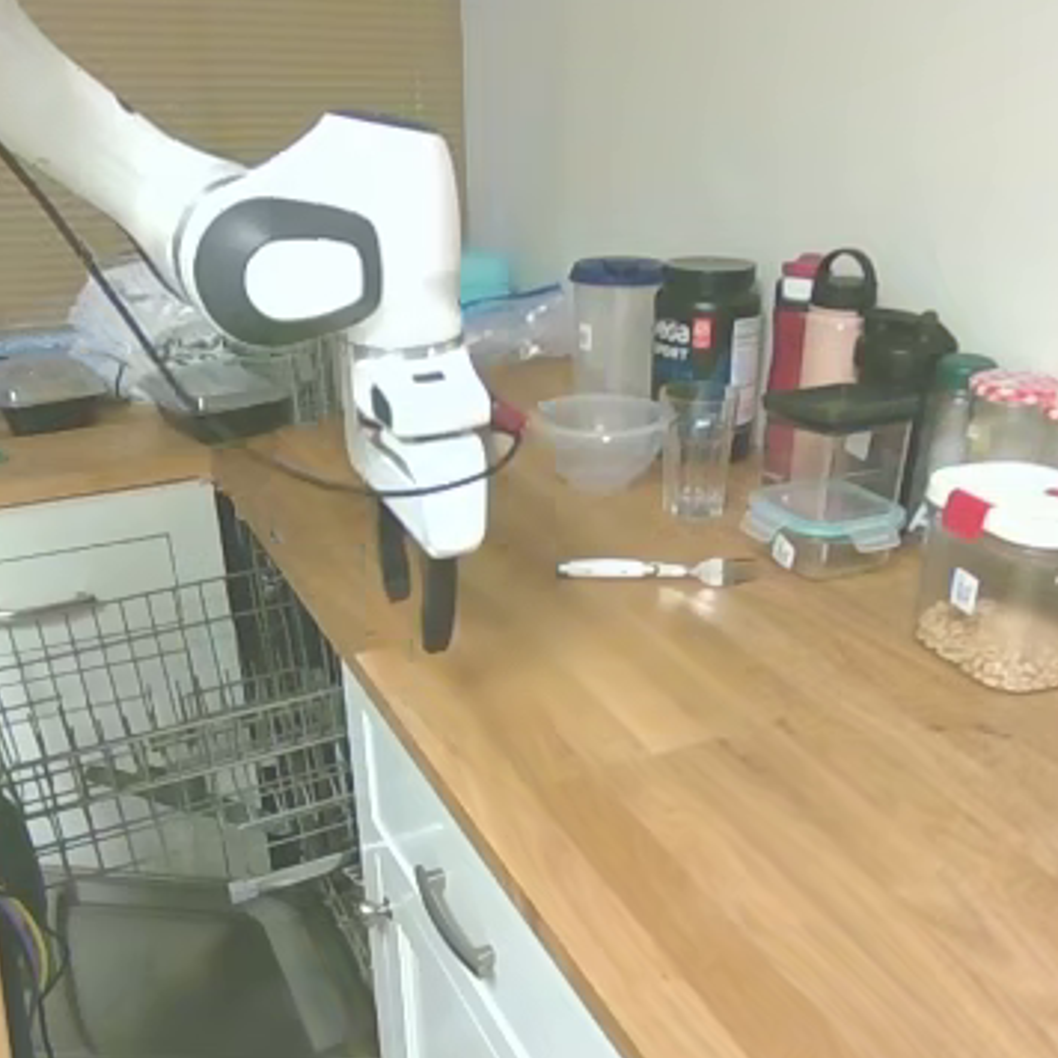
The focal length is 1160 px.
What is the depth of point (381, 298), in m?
0.710
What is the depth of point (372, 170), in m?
0.684
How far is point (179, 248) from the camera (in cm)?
68.8
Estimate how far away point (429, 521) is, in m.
0.742
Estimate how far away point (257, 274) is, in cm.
66.2
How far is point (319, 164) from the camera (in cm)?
67.6
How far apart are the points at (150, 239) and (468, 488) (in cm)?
25.6
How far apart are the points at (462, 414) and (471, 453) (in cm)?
2.5
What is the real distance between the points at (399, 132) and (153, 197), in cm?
16.9
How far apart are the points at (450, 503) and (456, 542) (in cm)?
2.7
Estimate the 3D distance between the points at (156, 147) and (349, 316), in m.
0.168
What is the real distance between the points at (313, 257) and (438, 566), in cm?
22.1
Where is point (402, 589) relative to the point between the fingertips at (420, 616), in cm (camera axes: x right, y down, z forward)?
-1.7, -2.3, 2.8
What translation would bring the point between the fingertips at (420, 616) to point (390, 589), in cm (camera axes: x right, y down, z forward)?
-2.6, -2.2, 2.3
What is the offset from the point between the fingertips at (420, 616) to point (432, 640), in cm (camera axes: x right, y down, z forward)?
1.4, 2.0, -4.3
